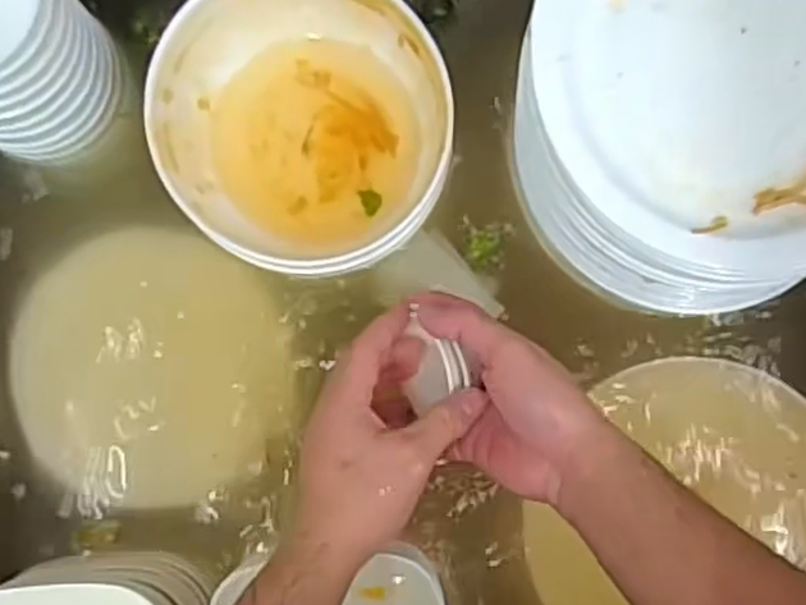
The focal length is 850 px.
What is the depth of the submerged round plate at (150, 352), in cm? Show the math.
Edges: (7, 368), (295, 368)
Real size ≈ 19.3 cm
Size in the image = 295 - 7 = 288 px
Distance = focal length * real size / size in the image = 850 * 19.3 / 288 = 57.0 cm
